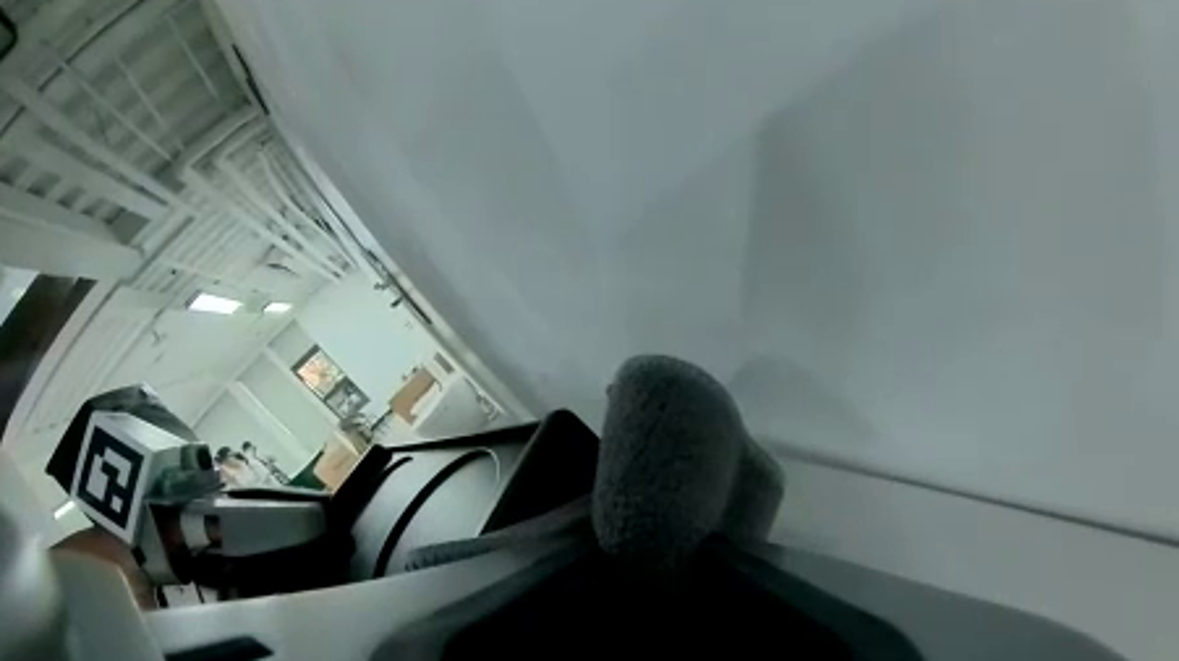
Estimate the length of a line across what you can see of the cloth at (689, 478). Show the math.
True span ≈ 5.0 cm
Endpoints: (683, 560), (698, 370)
Span in the image = √((698 - 683)² + (560 - 370)²) = 191 px
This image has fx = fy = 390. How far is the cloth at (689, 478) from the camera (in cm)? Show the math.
Depth = focal length · true span / span in the image = 390 · 5.0 / 191 = 10.2 cm
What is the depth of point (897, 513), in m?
0.136
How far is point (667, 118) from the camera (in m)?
0.108
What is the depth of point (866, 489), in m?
0.151
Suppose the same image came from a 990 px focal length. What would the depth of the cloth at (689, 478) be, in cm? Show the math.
Depth = focal length · true span / span in the image = 990 · 5.0 / 191 = 25.9 cm
